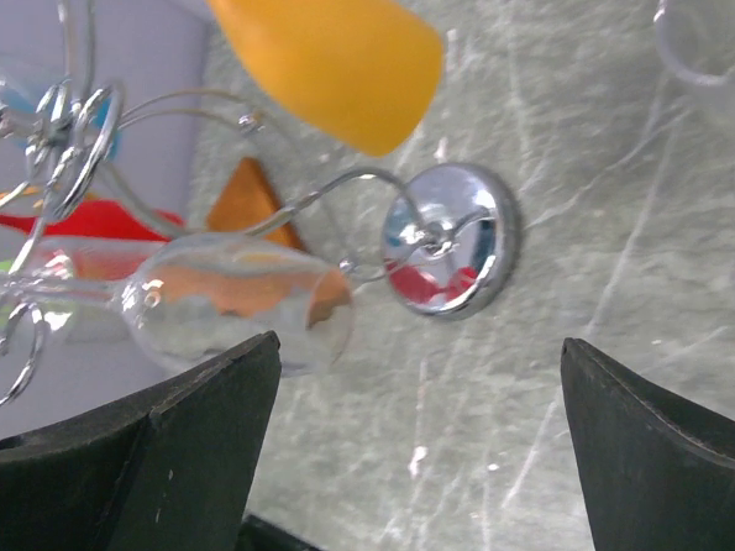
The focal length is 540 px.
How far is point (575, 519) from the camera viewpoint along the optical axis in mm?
384

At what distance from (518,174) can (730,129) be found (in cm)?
16.7

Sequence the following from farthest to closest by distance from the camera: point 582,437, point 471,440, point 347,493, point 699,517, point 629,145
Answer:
point 347,493 → point 471,440 → point 629,145 → point 582,437 → point 699,517

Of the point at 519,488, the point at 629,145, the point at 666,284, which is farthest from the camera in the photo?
the point at 519,488

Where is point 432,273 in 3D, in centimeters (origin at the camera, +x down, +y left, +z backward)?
(-0.2, -6.1, -48.5)

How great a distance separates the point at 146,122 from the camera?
87.0 centimetres

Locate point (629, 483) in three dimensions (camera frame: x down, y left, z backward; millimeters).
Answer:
(37, -47, -90)

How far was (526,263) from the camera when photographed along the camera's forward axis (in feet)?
1.445

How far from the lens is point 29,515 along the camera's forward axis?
6.4 cm

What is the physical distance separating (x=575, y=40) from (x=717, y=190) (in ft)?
0.591

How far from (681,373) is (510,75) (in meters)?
0.295

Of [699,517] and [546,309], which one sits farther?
[546,309]

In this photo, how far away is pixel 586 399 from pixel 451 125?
44.0 centimetres

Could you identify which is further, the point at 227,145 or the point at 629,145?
the point at 227,145

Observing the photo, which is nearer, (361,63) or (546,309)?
(361,63)

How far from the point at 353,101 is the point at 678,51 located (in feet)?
0.511

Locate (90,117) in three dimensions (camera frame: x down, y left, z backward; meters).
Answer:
(-0.075, 0.131, -0.275)

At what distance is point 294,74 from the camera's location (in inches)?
10.59

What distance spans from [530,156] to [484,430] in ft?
0.786

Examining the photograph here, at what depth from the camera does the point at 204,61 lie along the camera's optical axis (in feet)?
2.986

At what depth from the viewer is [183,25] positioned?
910mm

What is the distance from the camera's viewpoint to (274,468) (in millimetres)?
650

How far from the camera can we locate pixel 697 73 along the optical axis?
170 mm
